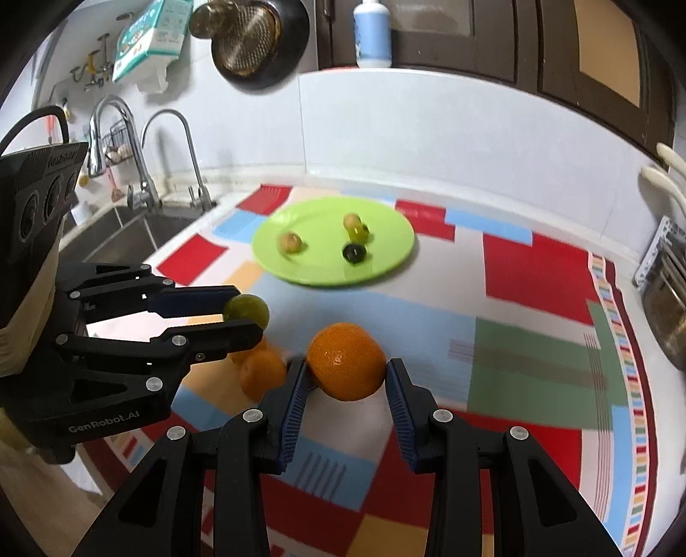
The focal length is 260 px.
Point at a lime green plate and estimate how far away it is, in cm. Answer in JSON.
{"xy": [386, 261], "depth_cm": 30.3}
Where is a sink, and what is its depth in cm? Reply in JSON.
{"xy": [124, 239], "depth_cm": 54.4}
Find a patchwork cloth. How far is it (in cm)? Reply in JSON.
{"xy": [536, 274], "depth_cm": 30.4}
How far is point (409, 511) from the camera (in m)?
0.131
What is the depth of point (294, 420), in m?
0.085
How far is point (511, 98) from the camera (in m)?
0.249
